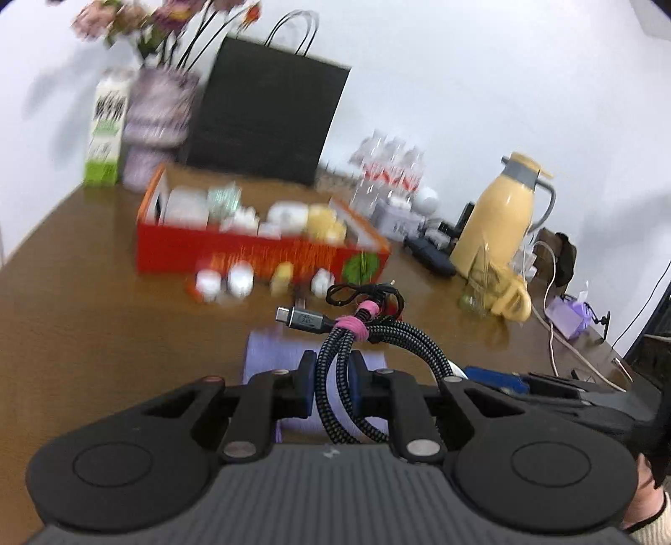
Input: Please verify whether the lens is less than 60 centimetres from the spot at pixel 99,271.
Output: Yes.
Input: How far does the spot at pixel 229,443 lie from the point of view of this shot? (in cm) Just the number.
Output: 6.0
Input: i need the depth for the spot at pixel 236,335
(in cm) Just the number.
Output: 29.3
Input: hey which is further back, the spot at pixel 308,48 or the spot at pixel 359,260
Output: spot at pixel 308,48
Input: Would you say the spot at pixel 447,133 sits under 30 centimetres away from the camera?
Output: No.
